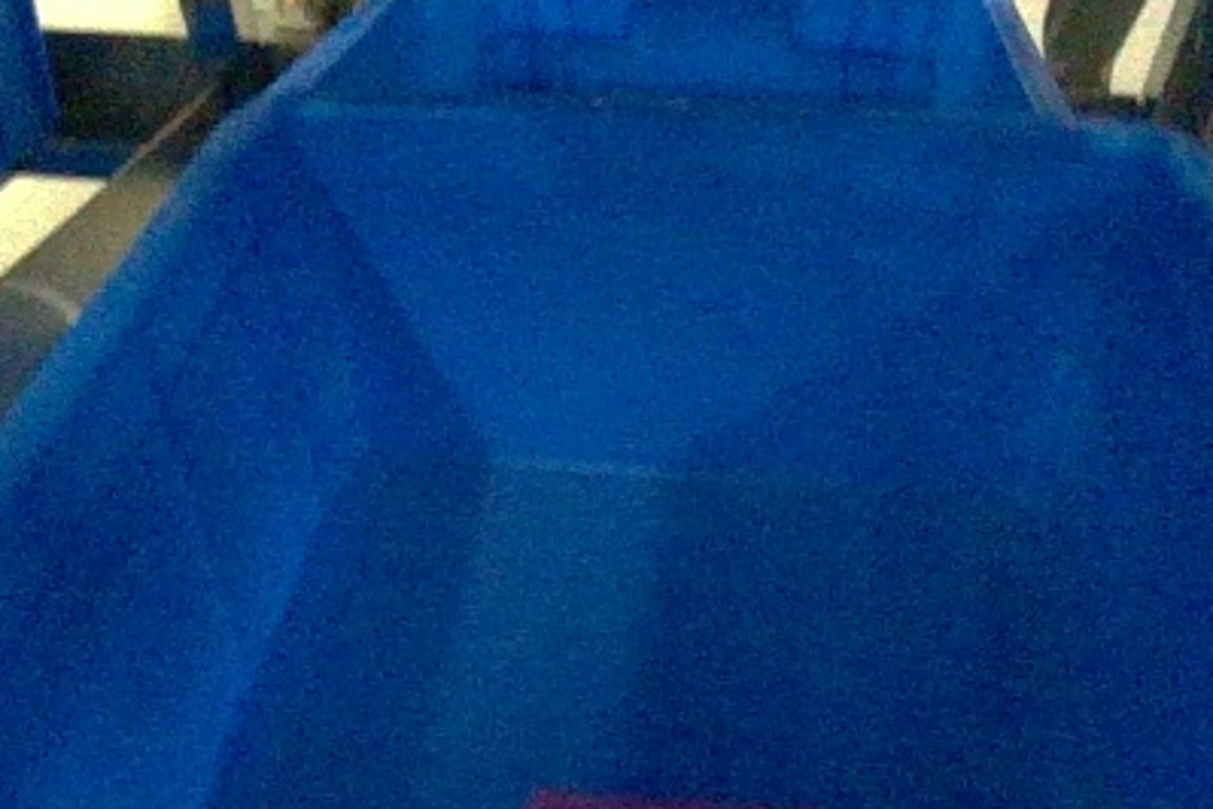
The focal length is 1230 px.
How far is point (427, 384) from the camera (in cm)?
51.9
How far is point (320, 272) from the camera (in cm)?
46.6
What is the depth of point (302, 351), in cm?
45.8
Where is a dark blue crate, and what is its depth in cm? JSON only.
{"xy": [530, 1], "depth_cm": 82.2}
